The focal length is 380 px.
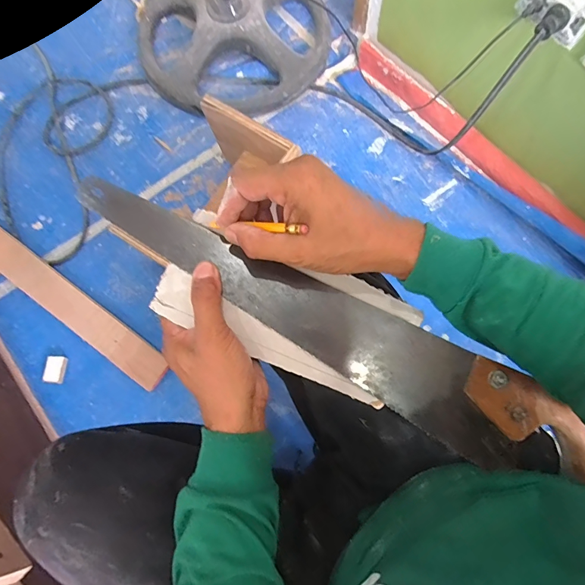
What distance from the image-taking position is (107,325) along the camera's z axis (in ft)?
2.640

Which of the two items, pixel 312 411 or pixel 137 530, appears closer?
pixel 137 530

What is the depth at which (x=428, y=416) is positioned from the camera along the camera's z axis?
35.4 centimetres

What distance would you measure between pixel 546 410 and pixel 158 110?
3.273 ft

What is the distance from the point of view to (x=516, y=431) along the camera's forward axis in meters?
0.357

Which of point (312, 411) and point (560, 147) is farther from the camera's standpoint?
point (560, 147)

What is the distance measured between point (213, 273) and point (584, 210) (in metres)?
0.867

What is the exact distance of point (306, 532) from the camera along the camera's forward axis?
38.5 centimetres

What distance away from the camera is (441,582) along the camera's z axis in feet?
0.811

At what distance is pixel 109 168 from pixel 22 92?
294 mm

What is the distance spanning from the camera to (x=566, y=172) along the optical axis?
0.794 meters

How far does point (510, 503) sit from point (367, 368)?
0.503ft

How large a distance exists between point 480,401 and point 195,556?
0.286 meters

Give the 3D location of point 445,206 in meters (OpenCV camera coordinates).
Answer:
(0.346, -0.192, 0.857)

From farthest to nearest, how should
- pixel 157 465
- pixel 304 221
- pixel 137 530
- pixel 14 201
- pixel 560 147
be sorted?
pixel 14 201 → pixel 560 147 → pixel 157 465 → pixel 137 530 → pixel 304 221

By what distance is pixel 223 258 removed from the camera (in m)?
0.358

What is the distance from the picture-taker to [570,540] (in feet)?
0.727

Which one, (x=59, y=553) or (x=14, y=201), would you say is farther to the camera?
(x=14, y=201)

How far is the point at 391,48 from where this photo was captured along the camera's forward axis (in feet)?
3.038

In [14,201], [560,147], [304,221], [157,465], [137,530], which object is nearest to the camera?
[304,221]

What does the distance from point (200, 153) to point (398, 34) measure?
527 millimetres

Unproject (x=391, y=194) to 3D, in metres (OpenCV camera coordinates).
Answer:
(0.230, -0.222, 0.885)

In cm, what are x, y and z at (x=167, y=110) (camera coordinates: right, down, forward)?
(-29.9, -43.5, 96.1)
